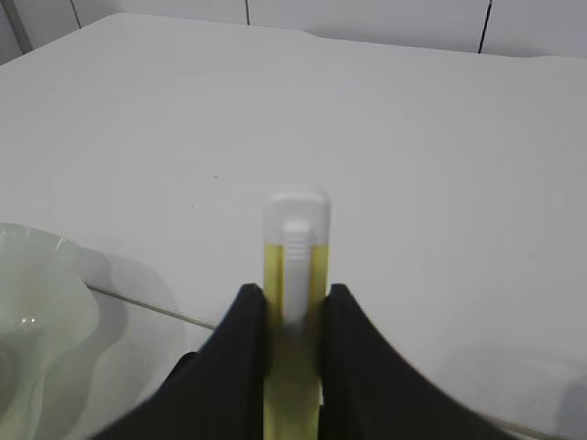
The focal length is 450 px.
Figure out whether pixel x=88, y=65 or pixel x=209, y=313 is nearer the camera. Pixel x=209, y=313.
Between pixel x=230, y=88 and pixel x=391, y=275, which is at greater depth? Pixel x=230, y=88.
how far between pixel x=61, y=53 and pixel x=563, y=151 Around 757 millimetres.
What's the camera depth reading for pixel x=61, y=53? Around 762 millimetres.
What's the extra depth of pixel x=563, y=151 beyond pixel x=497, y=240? Around 95 millimetres.
